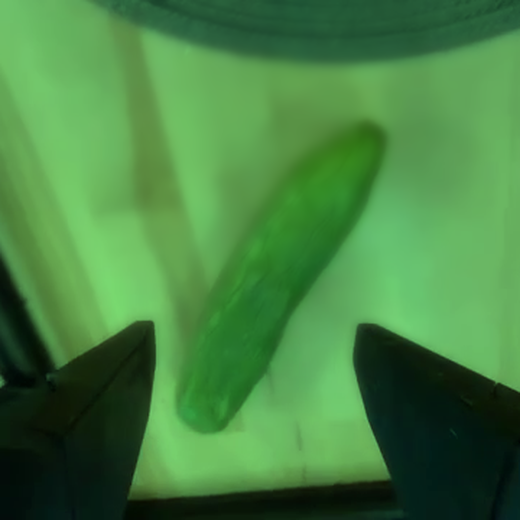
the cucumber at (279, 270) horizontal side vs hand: Right
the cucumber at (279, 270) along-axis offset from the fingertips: 2.7 in
